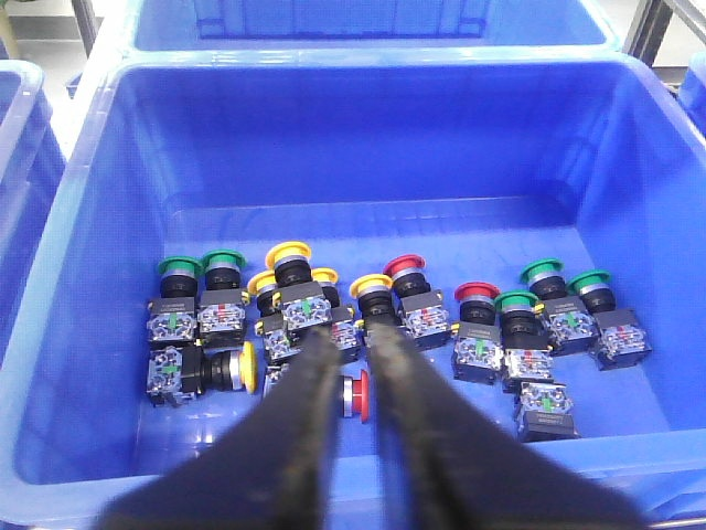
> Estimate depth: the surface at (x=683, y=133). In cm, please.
Approximately 38.6 cm.
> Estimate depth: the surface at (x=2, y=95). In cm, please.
Approximately 41.4 cm.
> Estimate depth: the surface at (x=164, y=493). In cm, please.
Approximately 6.1 cm.
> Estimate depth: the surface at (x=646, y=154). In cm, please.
Approximately 42.4 cm.
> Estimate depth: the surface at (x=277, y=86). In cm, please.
Approximately 43.1 cm.
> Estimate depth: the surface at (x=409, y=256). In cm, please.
Approximately 46.4 cm.
